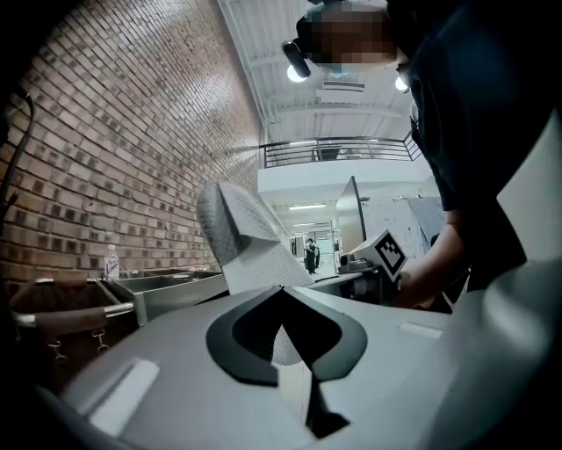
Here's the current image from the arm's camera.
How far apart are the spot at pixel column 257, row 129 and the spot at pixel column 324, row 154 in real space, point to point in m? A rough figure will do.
~2.0 m
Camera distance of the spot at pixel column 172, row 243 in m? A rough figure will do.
~0.8 m
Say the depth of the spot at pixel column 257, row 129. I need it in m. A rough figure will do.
~3.3 m
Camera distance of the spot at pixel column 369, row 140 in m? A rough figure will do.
~3.0 m
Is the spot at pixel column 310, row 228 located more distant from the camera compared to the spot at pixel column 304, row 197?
yes
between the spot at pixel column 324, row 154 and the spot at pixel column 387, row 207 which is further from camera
the spot at pixel column 324, row 154
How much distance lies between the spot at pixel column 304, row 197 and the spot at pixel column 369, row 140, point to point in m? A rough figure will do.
~2.6 m
